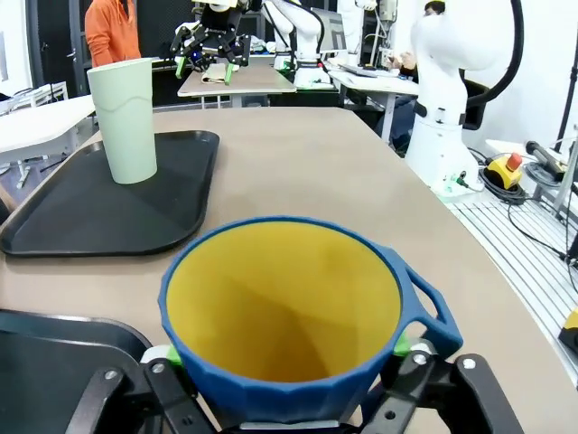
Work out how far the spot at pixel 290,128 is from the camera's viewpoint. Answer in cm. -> 61.1 cm
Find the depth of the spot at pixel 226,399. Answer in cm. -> 8.4 cm
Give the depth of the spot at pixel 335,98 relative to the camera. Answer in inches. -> 64.3 in
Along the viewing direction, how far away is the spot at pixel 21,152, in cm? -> 73.3 cm
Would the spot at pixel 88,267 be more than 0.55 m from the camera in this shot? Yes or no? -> no
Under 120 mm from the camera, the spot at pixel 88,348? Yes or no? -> no
